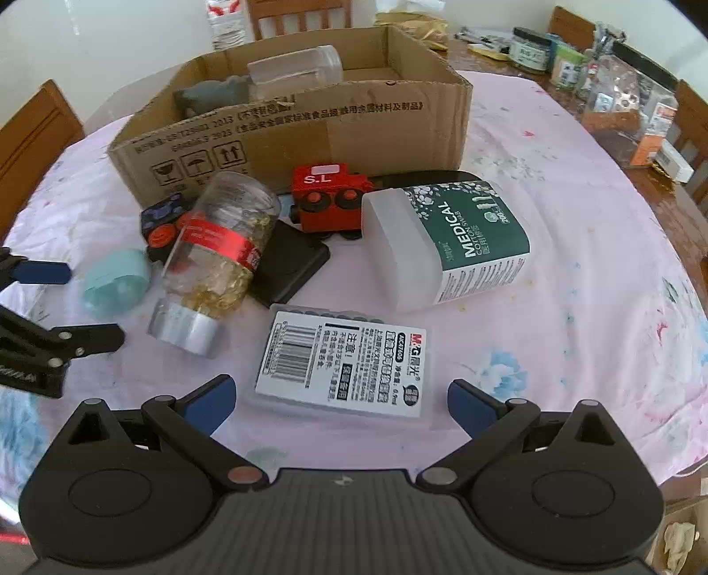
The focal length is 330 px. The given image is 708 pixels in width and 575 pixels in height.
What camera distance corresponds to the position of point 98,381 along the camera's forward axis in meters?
0.16

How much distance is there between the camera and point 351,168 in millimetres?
215

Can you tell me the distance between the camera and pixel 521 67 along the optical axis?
39.4cm

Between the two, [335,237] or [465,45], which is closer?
[335,237]

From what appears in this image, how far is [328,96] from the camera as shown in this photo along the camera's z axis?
0.17 metres

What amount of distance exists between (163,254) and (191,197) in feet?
0.18

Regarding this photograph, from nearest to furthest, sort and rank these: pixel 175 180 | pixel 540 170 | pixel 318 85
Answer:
pixel 175 180 < pixel 540 170 < pixel 318 85

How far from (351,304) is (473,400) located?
9.0cm

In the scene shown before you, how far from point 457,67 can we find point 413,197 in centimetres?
40.3

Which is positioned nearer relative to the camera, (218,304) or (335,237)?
(218,304)

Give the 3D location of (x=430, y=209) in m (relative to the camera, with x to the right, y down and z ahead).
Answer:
(0.044, -0.047, 0.157)

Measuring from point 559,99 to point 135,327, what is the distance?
0.58m

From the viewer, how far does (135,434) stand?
76 millimetres

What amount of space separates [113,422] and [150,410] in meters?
0.01

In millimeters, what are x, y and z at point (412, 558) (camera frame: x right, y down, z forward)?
(10, 37, 36)

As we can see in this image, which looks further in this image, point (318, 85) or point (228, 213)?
point (318, 85)

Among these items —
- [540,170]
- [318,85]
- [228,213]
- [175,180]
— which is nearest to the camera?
[228,213]

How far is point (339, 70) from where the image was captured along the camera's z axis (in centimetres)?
26.9

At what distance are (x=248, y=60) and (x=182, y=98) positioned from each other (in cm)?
12.2

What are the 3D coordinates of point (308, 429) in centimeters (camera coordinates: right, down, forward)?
(-1.6, 5.9, 14.6)

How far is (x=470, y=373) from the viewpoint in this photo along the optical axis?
15.5 centimetres

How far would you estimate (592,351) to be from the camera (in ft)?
0.50

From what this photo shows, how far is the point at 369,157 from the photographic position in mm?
209
